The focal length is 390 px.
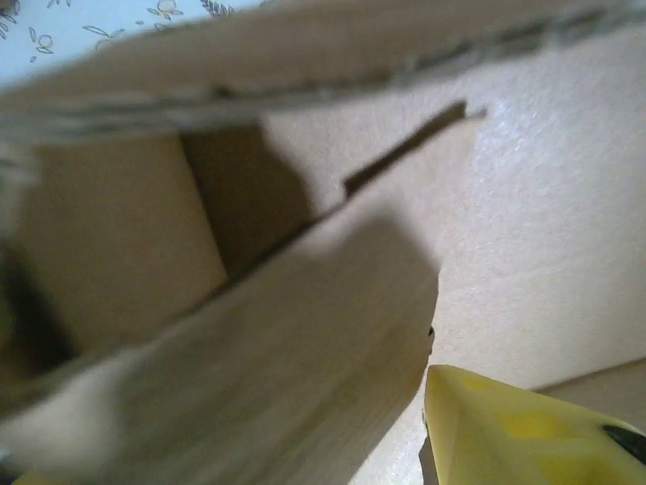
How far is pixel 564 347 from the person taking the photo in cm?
16.9

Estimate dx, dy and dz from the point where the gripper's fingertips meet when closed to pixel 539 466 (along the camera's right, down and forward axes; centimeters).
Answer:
(3.0, -0.1, -3.6)

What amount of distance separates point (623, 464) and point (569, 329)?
0.132 m

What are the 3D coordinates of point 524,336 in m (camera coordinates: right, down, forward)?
(0.085, 0.040, 0.169)

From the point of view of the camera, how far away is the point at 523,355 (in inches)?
6.68

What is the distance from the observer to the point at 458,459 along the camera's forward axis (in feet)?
0.235

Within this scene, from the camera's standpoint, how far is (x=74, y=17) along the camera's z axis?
7.04 inches

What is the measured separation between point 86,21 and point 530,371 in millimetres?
254

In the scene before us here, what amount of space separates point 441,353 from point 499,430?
11.0 centimetres

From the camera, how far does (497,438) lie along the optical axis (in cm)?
6.1

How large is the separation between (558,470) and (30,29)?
0.804 feet

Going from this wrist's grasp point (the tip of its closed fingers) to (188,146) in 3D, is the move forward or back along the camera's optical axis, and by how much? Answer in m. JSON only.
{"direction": "forward", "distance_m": 0.046}

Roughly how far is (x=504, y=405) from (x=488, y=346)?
4.18 inches

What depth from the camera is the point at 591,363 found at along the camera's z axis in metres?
0.170

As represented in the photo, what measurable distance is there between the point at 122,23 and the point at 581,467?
0.225m

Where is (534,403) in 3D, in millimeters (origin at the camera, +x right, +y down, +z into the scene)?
(38, 29, 71)

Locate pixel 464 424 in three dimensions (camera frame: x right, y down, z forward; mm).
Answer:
(24, 32, 68)

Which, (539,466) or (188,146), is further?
(188,146)

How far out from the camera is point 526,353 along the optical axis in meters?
0.170

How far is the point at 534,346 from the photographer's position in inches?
6.66

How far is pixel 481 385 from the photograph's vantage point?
0.079m
